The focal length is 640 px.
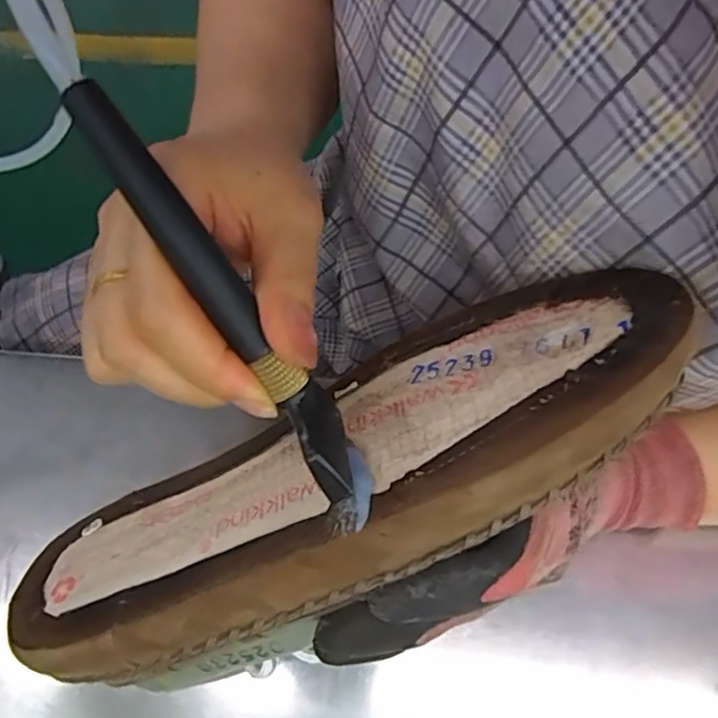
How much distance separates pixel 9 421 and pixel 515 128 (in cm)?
29.6

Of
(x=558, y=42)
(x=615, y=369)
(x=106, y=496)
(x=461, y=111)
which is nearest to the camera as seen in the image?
(x=615, y=369)

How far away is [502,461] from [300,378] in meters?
0.065

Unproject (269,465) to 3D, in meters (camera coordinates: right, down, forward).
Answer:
(-0.034, 0.041, 0.239)

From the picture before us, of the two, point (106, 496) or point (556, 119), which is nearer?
point (556, 119)

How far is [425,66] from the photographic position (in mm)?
256

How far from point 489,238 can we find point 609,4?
9.4 centimetres

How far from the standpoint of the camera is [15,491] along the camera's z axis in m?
0.331

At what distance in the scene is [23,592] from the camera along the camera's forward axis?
0.245 m

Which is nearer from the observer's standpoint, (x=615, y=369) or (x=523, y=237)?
(x=615, y=369)

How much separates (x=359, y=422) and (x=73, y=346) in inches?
12.49

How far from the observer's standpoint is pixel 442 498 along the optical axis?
0.188m

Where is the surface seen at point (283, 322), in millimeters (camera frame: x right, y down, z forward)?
(-21, -9, 181)

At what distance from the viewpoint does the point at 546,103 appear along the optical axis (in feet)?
0.777

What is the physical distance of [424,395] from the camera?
0.227 meters

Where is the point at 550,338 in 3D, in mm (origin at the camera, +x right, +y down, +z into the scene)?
(65, -6, 224)

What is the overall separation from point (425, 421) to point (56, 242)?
3.048 ft

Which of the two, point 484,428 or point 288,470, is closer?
point 484,428

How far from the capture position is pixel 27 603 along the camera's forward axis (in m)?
0.238

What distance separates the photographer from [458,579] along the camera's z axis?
20.9 cm

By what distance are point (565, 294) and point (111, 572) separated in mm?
198

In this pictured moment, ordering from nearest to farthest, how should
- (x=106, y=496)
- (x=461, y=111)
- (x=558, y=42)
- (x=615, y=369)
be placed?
(x=615, y=369)
(x=558, y=42)
(x=461, y=111)
(x=106, y=496)

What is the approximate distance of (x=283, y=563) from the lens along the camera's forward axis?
199 mm
